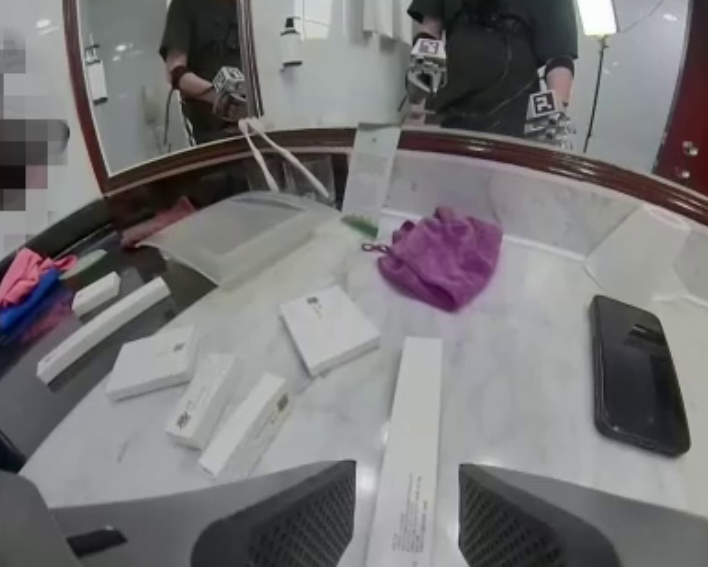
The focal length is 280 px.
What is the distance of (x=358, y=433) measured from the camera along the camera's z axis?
15.9 cm

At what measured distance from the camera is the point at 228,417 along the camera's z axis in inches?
7.13

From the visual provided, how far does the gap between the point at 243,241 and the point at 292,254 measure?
2.67 inches

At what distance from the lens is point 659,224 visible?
0.186m

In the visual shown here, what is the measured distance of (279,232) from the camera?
1.132 ft

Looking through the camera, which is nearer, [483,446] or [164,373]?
[483,446]

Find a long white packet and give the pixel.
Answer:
[411,470]

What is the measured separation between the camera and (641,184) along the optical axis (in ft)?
0.718

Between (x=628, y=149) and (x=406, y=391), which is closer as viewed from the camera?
(x=406, y=391)

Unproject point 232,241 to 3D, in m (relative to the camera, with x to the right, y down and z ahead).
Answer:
(-0.144, -0.051, 0.324)

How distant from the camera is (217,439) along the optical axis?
140 mm

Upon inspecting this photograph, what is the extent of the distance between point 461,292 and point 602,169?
0.819ft

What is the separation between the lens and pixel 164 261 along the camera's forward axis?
418 mm

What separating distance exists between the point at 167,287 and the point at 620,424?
0.491m

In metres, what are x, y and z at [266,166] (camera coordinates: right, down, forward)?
(-0.170, -0.225, 0.523)

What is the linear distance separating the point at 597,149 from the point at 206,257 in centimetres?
236.9

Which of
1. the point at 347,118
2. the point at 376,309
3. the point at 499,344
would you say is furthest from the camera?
the point at 347,118

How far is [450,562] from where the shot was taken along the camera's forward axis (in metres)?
0.089
